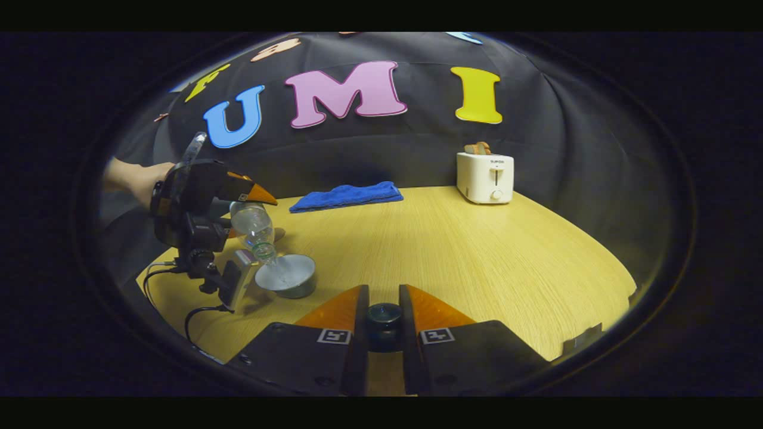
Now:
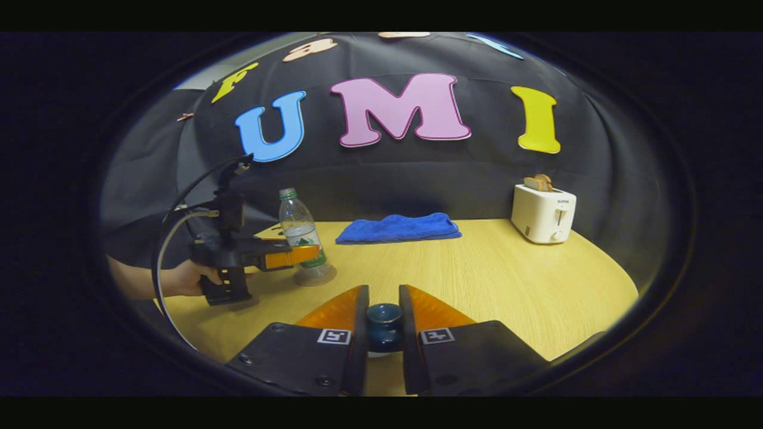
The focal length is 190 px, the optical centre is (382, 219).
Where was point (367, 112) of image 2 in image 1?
[314, 98]
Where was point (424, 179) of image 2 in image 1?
[367, 151]
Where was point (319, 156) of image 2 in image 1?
[274, 138]
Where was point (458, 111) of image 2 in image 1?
[395, 90]
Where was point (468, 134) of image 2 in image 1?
[404, 110]
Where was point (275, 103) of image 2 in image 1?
[238, 98]
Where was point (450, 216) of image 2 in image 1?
[396, 184]
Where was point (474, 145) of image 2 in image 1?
[412, 118]
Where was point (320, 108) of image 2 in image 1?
[275, 98]
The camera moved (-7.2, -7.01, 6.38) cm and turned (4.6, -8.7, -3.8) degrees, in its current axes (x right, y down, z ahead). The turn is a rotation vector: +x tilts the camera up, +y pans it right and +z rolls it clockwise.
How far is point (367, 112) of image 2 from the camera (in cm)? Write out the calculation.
Match in image 1: (314, 98)
Lens distortion: too large to triangulate
Depth by eye ≈ 47.4 cm
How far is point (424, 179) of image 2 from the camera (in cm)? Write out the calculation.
Match in image 1: (367, 151)
Lens distortion: too large to triangulate
Depth by eye ≈ 55.9 cm
